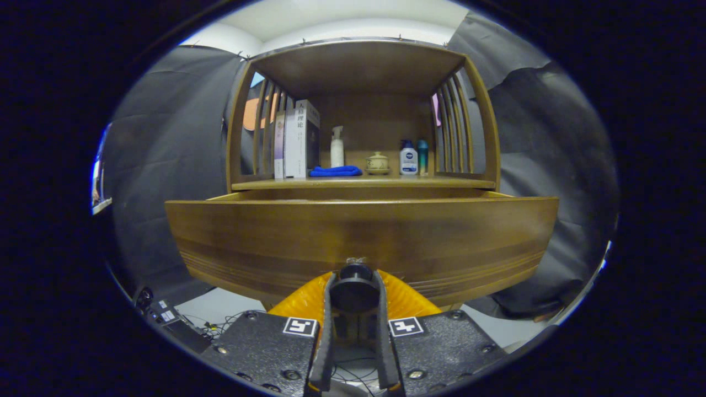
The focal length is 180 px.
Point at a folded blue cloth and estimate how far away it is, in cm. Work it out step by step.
Position in the image: (335, 171)
Edges: (311, 171), (361, 170)
Span in pixels = sqrt((361 - 311)**2 + (171 - 170)**2) = 50 px
Actual span ~ 13.9 cm
Depth = focal length * actual span / span in pixels = 180 * 13.9 / 50 = 50.0 cm
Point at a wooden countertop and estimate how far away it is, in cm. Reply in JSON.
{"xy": [469, 182], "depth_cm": 27.6}
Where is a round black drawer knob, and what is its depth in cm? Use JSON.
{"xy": [354, 284], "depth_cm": 9.8}
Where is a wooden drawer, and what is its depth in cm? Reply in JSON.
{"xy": [361, 237], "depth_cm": 12.9}
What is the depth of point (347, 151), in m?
0.601
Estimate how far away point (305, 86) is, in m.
0.450
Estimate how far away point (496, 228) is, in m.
0.125
